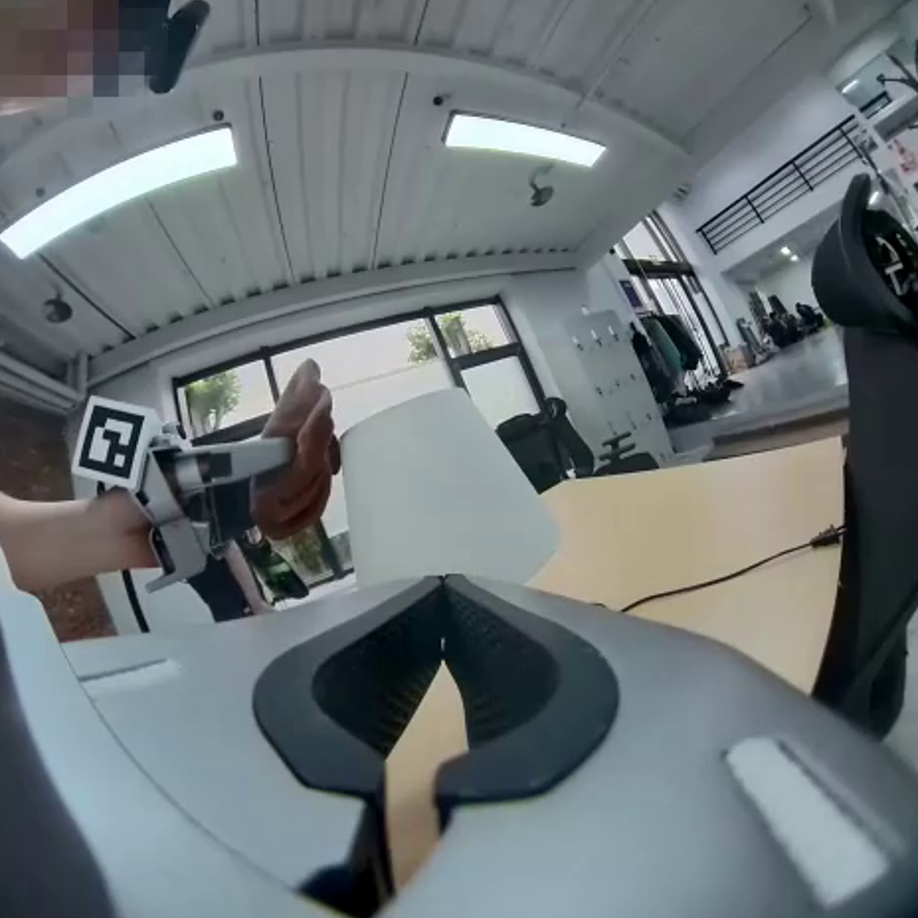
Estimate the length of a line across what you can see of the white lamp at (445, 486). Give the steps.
Actual size ~ 15.8 cm
Opposite edges: (347, 489), (529, 484)
Size in pixels = sqrt((529 - 347)**2 + (489 - 484)**2) = 182 px
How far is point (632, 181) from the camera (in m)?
2.151
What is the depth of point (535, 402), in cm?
309.8
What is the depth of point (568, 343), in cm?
253.6
